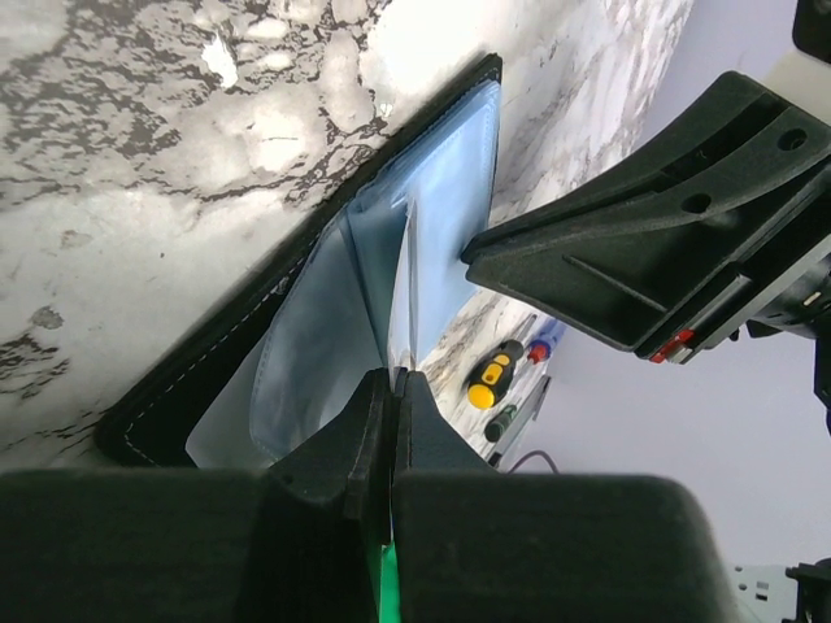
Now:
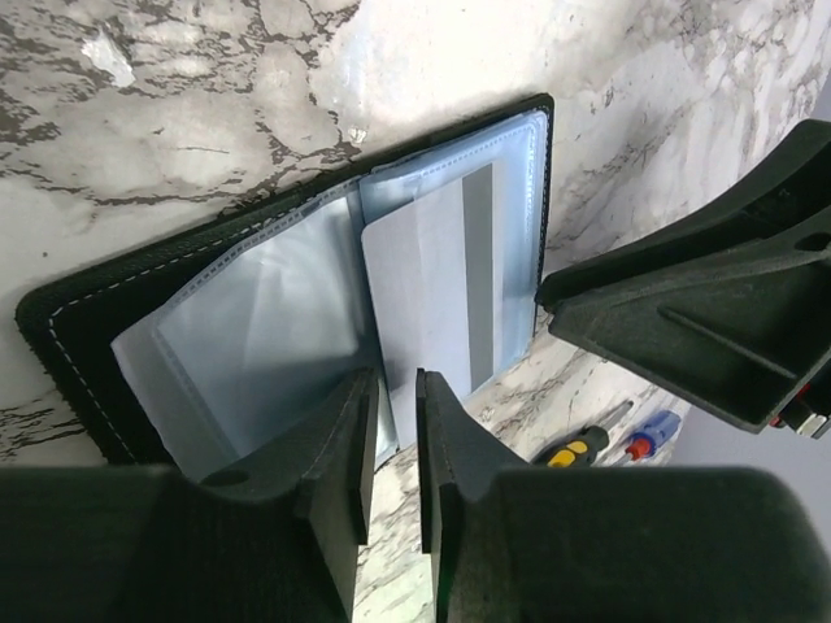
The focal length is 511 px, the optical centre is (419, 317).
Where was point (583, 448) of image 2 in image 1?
[506, 360]
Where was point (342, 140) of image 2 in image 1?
[375, 116]
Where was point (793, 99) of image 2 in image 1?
[666, 36]
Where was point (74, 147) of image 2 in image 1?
[190, 150]
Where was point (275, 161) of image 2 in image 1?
[329, 142]
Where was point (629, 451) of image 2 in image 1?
[530, 357]
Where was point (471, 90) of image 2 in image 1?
[465, 56]
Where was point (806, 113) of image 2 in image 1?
[674, 48]
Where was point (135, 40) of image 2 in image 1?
[241, 40]
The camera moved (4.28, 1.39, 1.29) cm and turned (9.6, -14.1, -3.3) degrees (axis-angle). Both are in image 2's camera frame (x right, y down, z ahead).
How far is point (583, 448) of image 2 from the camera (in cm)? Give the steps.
In image 1: (506, 360)
Lens distortion: small
Without the rotation = (506, 360) rotated by (-9.6, 14.1, 3.3) degrees = (644, 465)
Parallax in x = 644 - 583 = 61 px
Pixels from centre = 644 - 419 = 225 px
Depth = (focal length · move right - pixels from centre · move ahead) / parallax = (511 · 4.28 - 225 · 1.29) / 61 = (2187.08 - 290.25) / 61 = 1896.83 / 61 = 31.1 cm
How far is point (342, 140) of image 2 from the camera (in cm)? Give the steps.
In image 1: (375, 116)
Lens distortion: small
Without the rotation = (375, 116) rotated by (-9.6, 14.1, 3.3) degrees = (510, 210)
Parallax in x = 510 - 342 = 168 px
Pixels from centre = 510 - 419 = 91 px
Depth = (focal length · move right - pixels from centre · move ahead) / parallax = (511 · 4.28 - 91 · 1.29) / 168 = (2187.08 - 117.39) / 168 = 2069.69 / 168 = 12.3 cm
